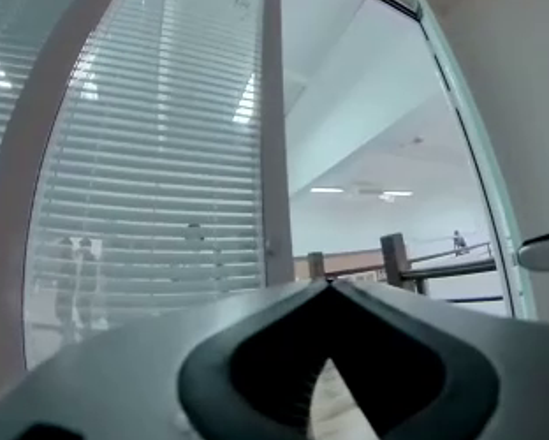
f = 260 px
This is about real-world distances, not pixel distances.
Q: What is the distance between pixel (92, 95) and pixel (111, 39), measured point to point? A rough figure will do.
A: 14 centimetres
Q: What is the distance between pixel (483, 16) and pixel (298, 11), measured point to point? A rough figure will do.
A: 192 centimetres
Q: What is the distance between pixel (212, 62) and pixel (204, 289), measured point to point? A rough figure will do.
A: 46 centimetres
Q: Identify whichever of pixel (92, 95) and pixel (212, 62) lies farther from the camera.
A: pixel (212, 62)
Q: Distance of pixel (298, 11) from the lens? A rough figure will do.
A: 217 centimetres
